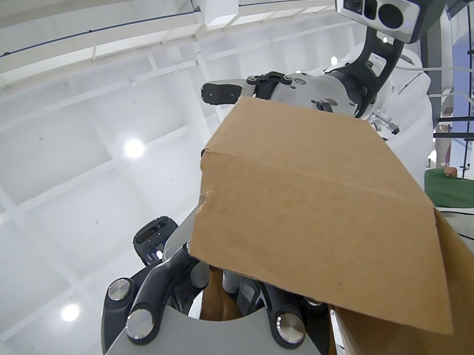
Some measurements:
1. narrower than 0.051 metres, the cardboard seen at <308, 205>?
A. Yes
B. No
B. No
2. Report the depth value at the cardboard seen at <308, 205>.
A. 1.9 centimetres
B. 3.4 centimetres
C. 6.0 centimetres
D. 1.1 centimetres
C. 6.0 centimetres
